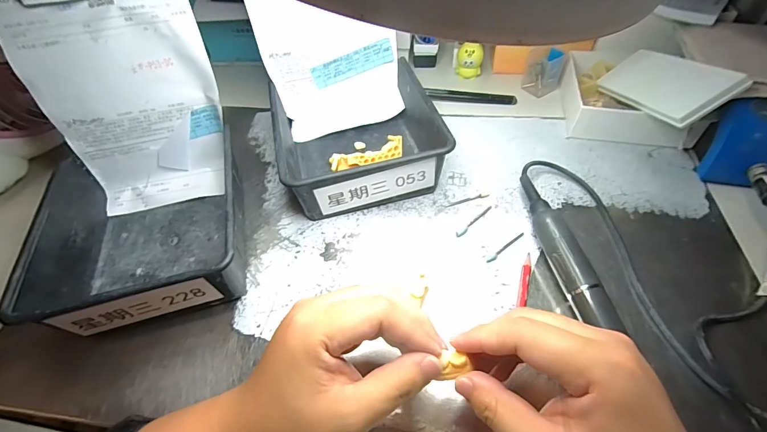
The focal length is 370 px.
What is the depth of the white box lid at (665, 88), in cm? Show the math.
Endpoints: (597, 82), (752, 80)
Actual size ~ 15.7 cm
Apparent size = sqrt((752 - 597)**2 + (82 - 80)**2) = 155 px
Distance = focal length * actual size / apparent size = 370 * 15.7 / 155 = 37.5 cm
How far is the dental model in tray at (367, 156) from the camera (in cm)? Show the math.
Endpoints: (329, 162), (402, 144)
Actual size ~ 7.8 cm
Apparent size = sqrt((402 - 329)**2 + (162 - 144)**2) = 75 px
Distance = focal length * actual size / apparent size = 370 * 7.8 / 75 = 38.5 cm
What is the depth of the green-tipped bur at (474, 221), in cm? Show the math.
Endpoints: (456, 236), (492, 206)
Actual size ~ 4.5 cm
Apparent size = sqrt((492 - 456)**2 + (236 - 206)**2) = 47 px
Distance = focal length * actual size / apparent size = 370 * 4.5 / 47 = 35.4 cm
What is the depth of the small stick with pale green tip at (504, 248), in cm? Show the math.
Endpoints: (486, 261), (523, 235)
Actual size ~ 4.1 cm
Apparent size = sqrt((523 - 486)**2 + (261 - 235)**2) = 45 px
Distance = focal length * actual size / apparent size = 370 * 4.1 / 45 = 33.7 cm
